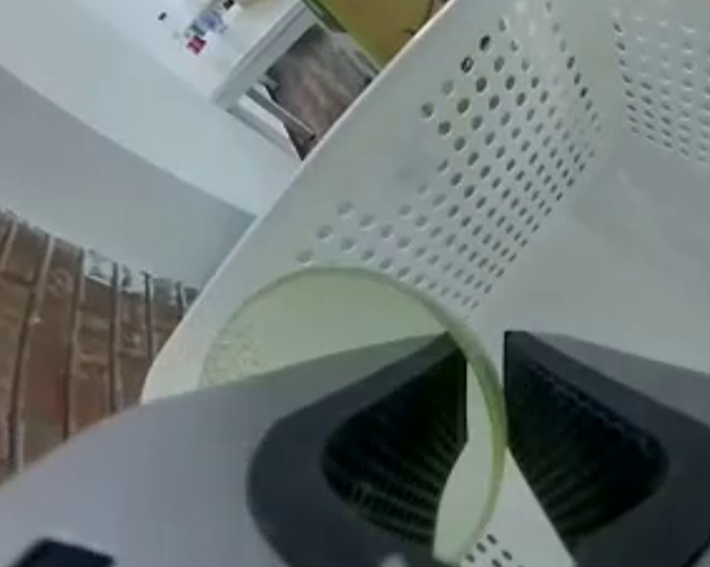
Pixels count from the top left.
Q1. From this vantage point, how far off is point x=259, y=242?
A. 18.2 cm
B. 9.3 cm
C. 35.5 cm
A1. A

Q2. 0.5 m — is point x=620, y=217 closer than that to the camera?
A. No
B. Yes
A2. B

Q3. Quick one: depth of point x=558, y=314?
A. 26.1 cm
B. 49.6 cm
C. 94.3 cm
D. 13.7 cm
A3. A

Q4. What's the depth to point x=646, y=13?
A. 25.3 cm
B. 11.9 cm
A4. B

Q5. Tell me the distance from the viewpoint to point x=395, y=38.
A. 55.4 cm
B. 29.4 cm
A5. B

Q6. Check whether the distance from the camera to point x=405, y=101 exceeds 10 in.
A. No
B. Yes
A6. A

